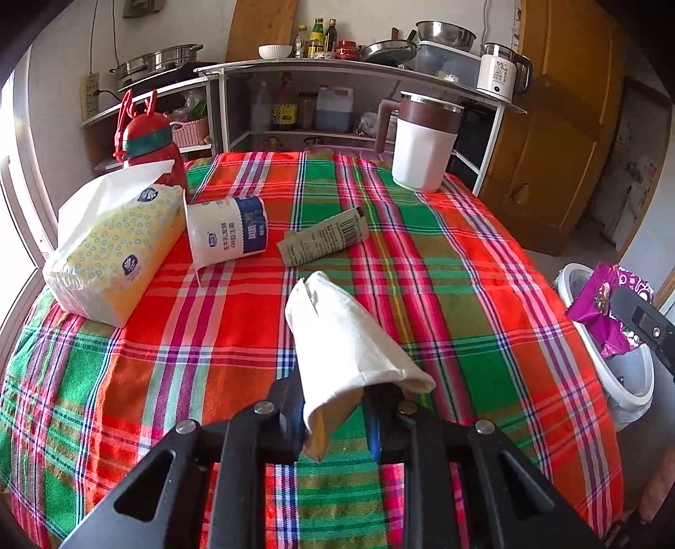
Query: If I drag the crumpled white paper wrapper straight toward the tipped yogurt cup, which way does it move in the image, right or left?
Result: left
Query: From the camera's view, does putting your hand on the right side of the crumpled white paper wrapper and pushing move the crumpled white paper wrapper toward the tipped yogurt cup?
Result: yes
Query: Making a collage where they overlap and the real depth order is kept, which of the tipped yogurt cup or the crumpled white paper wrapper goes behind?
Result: the tipped yogurt cup
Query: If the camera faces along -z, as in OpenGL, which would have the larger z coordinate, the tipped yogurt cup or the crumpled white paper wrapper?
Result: the crumpled white paper wrapper
